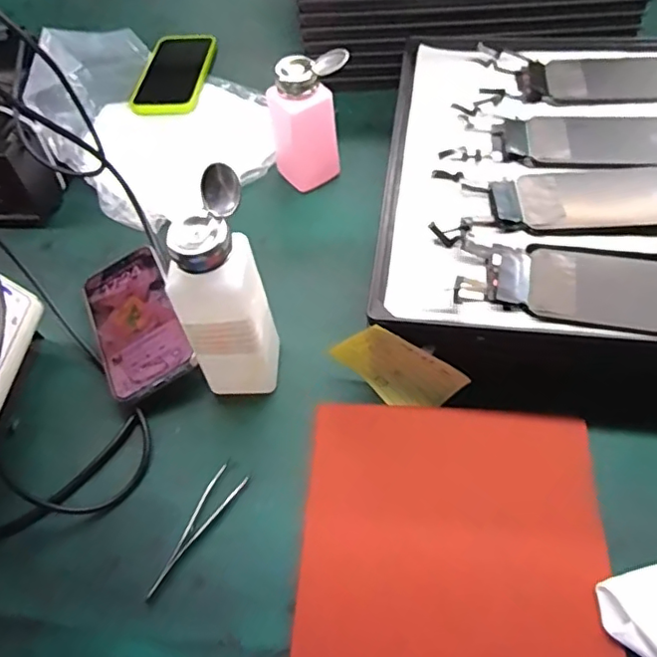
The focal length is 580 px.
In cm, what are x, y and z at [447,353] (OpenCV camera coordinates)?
(9.0, 1.9, 43.5)

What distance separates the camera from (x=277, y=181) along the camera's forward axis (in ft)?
2.044

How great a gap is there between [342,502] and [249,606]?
9.4cm

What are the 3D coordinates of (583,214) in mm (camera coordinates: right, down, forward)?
(210, -94, 475)

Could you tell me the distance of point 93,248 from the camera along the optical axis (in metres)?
0.586

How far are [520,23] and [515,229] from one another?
310mm

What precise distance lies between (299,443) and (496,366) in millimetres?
163

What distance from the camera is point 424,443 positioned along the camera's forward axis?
0.440m

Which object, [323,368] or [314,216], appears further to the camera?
[314,216]

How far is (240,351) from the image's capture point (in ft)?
1.388

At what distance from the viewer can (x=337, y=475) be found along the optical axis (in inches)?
17.00

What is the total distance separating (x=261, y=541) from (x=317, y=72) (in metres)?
0.403

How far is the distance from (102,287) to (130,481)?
0.199 meters

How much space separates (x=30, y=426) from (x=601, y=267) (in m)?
0.480

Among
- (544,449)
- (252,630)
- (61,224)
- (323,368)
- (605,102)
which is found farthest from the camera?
(61,224)

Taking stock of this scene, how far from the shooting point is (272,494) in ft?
1.415

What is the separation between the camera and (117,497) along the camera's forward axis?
0.442 meters

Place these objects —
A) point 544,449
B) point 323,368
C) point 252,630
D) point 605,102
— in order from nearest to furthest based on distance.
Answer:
point 252,630 → point 544,449 → point 323,368 → point 605,102

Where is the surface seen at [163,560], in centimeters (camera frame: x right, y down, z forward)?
(-11.7, 16.5, 40.9)

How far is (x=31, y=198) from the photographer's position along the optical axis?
0.588 meters

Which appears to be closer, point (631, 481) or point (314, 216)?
point (631, 481)

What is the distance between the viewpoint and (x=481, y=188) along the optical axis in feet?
1.630

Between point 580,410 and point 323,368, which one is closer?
point 580,410
